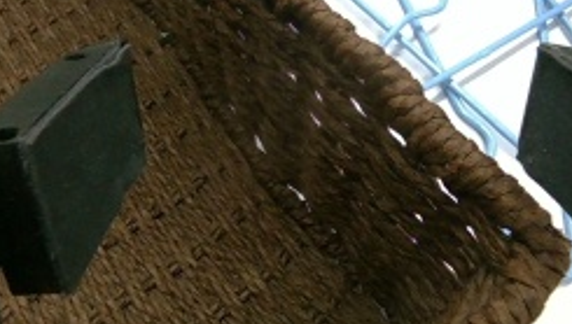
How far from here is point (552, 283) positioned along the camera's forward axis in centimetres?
9.3

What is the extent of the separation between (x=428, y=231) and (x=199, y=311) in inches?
4.17

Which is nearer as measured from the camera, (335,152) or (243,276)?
(335,152)

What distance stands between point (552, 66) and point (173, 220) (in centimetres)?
16.6

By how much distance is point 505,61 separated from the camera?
0.884ft

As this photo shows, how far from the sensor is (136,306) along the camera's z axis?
7.98 inches

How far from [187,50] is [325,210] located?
10.9cm

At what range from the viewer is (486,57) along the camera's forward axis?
10.67 inches

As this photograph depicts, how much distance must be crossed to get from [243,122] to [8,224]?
0.505ft

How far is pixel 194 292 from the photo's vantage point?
0.676 ft

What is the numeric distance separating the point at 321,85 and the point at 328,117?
0.012m

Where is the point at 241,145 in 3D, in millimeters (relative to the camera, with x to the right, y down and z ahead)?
(-20, -8, 234)

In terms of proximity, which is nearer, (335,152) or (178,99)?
(335,152)

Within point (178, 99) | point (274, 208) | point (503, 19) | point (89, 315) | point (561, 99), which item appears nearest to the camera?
point (561, 99)

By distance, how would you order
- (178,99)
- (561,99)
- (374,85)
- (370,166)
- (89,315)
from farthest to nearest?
1. (178,99)
2. (89,315)
3. (370,166)
4. (374,85)
5. (561,99)

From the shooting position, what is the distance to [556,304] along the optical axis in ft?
0.693

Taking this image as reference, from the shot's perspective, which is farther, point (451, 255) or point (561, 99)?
point (451, 255)

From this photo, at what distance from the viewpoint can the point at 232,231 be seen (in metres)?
0.218

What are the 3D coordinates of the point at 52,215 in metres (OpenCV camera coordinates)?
(-0.034, 0.008, 0.075)

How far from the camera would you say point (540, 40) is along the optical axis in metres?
0.276

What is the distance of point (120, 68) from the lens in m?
0.094

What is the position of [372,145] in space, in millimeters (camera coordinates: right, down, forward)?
(23, -4, 133)
